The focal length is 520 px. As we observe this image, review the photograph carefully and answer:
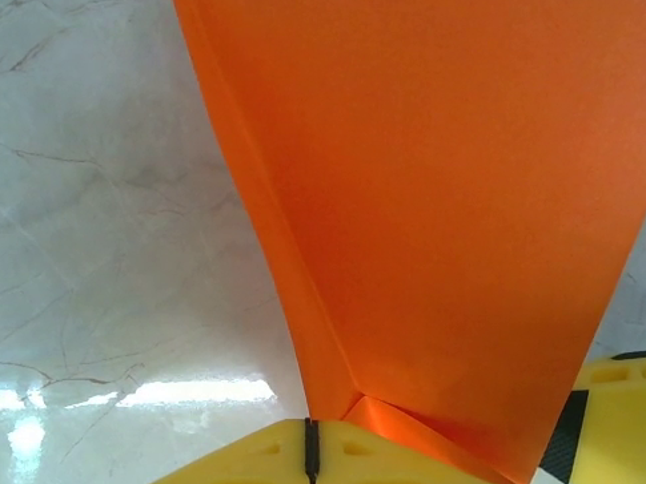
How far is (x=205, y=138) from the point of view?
11.7cm

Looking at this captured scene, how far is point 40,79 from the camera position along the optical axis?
0.104 meters

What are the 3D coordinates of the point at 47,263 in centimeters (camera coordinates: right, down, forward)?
(-6.0, 0.5, 11.1)

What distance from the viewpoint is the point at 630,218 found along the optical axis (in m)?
0.115

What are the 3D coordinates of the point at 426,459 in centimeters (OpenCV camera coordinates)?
(1.5, 3.1, 7.4)

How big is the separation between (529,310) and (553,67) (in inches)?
2.12

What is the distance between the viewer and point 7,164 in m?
0.105

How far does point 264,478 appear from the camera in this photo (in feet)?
0.224

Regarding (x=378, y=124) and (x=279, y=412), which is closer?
(x=378, y=124)

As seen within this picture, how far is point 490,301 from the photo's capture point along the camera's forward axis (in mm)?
122

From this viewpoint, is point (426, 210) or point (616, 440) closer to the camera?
point (426, 210)

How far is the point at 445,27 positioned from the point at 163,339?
0.303 feet

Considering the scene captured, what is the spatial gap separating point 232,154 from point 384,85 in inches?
1.46

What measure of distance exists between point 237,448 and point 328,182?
63 millimetres

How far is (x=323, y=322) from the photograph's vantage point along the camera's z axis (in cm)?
13.0

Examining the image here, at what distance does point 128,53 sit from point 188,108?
16mm

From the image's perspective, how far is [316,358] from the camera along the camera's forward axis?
5.09 inches

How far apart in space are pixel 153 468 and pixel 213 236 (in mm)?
60

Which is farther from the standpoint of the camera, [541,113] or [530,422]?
[530,422]

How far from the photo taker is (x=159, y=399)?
0.408ft

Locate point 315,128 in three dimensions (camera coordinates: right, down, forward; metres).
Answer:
(-0.002, -0.025, 0.116)
